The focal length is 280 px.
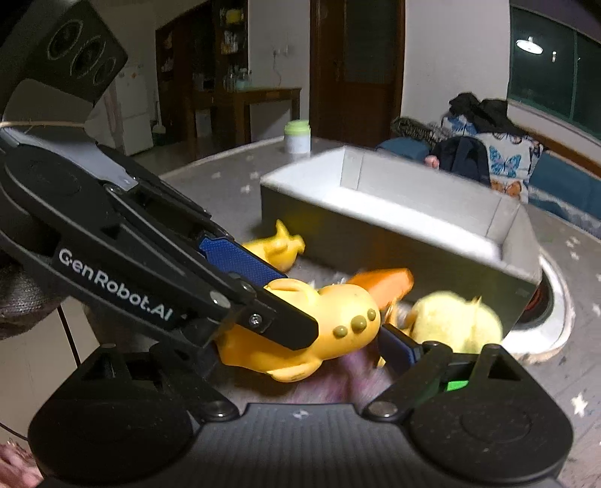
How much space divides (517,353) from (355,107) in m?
2.48

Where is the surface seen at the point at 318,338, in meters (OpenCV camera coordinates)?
(0.009, 0.038, 0.133)

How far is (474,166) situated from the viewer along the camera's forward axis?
1.14 metres

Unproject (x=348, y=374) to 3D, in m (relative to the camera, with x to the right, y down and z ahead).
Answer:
(0.034, 0.082, 0.186)

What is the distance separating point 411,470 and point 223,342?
0.12 m

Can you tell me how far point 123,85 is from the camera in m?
2.82

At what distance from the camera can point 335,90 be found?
2.23m

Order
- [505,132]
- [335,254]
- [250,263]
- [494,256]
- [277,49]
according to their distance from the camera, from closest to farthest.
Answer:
[250,263], [335,254], [494,256], [505,132], [277,49]

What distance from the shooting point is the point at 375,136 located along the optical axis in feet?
7.20

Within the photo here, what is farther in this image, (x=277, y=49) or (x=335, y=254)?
(x=277, y=49)

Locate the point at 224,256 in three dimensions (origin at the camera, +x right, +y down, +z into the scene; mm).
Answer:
(-42, -2, 149)

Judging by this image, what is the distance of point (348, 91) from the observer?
2.15 meters

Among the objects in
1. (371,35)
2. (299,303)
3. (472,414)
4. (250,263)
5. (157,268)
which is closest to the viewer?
(472,414)

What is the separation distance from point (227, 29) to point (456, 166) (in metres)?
3.12

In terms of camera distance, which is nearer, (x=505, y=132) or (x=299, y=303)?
(x=299, y=303)

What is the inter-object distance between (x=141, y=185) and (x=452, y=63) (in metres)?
2.16

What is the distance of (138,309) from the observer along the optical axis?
0.06m

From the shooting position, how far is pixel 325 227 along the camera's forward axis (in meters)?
0.26

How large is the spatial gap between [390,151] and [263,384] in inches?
51.87

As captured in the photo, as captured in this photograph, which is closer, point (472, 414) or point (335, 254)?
point (472, 414)

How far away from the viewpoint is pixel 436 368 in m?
0.08

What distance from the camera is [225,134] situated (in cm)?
337.1

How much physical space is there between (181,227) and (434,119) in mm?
2123
